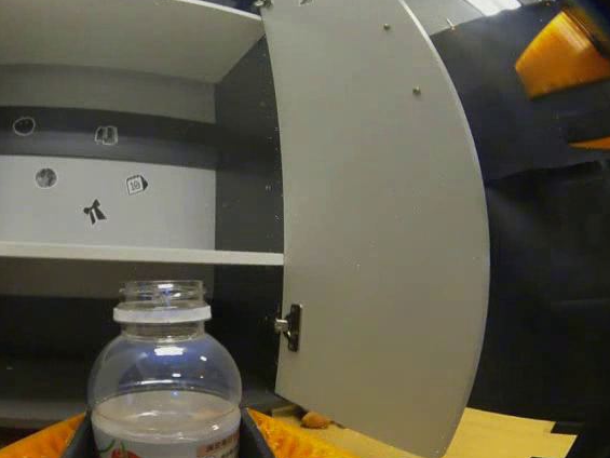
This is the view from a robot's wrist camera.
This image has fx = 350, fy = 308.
Prompt: From this vantage point, how far off is the spot at [145, 163]?
Options: 56.5 cm | 26.0 cm | 266.2 cm | 122.7 cm
Response: 56.5 cm

Prompt: Say which is more distant from the camera: the spot at [174, 407] or the spot at [262, 342].
Options: the spot at [262, 342] | the spot at [174, 407]
Response: the spot at [262, 342]

Prompt: camera to the spot at [435, 192] distance pls
Options: 110.8 cm | 224.3 cm | 54.8 cm | 27.1 cm
Response: 27.1 cm

Prompt: Please tell me the depth of the spot at [136, 139] as seen from the camera.
Options: 39.3 cm | 55.9 cm
Response: 55.9 cm

Prompt: Please identify which of the spot at [417, 425] and the spot at [122, 54] is nearest the camera.
Options: the spot at [122, 54] | the spot at [417, 425]
Response: the spot at [417, 425]

Prompt: Could you work out the distance between the spot at [435, 192] and the spot at [136, 139]?
Options: 52.1 cm | 91.0 cm
Response: 52.1 cm

